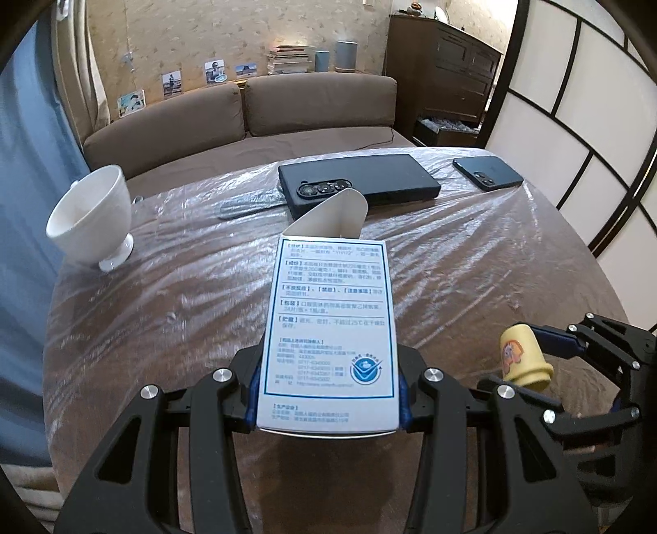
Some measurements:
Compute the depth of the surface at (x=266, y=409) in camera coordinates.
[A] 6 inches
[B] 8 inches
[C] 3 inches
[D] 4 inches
C
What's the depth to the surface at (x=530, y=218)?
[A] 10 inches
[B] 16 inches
A
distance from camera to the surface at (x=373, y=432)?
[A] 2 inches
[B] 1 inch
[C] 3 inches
C
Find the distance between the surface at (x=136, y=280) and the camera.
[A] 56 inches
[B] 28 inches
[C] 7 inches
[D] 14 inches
C
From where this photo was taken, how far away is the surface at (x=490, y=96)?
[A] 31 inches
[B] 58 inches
B
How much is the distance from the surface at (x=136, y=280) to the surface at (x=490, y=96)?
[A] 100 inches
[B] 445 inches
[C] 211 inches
A
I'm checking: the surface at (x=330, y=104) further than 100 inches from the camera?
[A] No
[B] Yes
A
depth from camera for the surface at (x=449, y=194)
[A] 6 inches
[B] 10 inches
B
